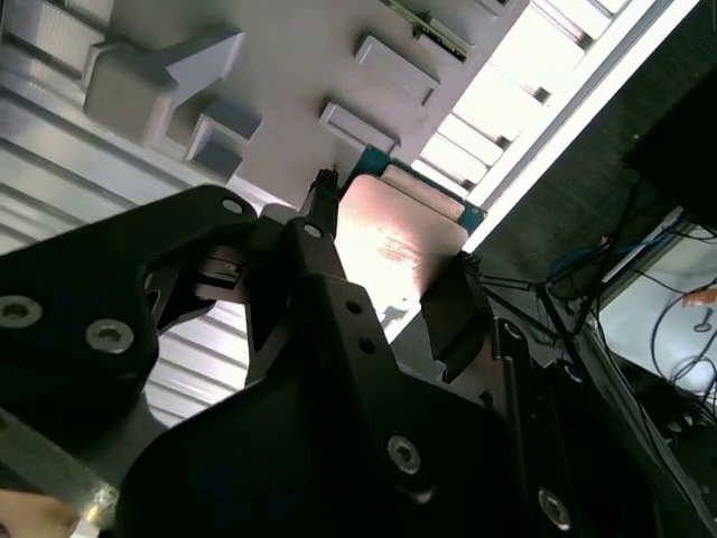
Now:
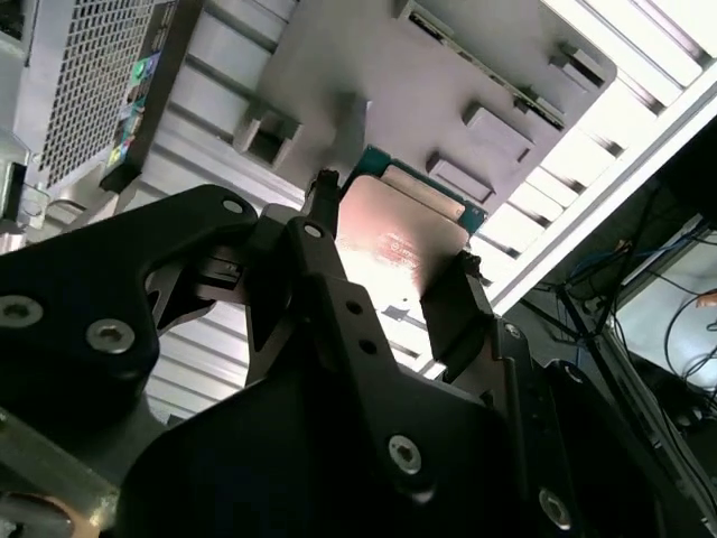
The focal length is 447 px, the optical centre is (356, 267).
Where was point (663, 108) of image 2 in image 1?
[592, 41]
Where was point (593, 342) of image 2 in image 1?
[571, 342]
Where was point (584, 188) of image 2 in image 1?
[509, 143]
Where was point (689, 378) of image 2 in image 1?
[678, 382]
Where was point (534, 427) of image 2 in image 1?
on the gripper
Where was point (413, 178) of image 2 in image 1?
moved
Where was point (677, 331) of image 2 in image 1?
[663, 332]
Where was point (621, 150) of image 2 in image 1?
[547, 96]
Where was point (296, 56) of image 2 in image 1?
out of view
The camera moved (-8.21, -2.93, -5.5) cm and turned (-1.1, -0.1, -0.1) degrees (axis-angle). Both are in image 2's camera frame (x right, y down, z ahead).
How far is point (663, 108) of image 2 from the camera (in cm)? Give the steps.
In image 1: (592, 41)
Lens distortion: small
Without the rotation = (592, 41) rotated by (1.1, 0.1, 0.1) degrees = (596, 30)
Shift in y = 30 - 108 = -78 px
Pixels from centre = 30 - 267 = -237 px
Depth = (focal length · move down - pixels from centre · move ahead) / shift = (447 · (-2.93) - (-237) · (-5.5)) / (-78) = (-1309.71 - 1303.5) / (-78) = -2613.21 / (-78) = 33.5 cm
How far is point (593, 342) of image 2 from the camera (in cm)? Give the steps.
In image 1: (571, 342)
Lens distortion: small
Without the rotation = (571, 342) rotated by (1.1, 0.1, 0.1) degrees = (571, 334)
Shift in x = 571 - 593 = -22 px
Pixels from centre = 571 - 356 = 215 px
Depth = (focal length · move right - pixels from centre · move ahead) / shift = (447 · (-8.21) - 215 · (-5.5)) / (-22) = (-3669.87 - (-1182.5)) / (-22) = -2487.37 / (-22) = 113.1 cm
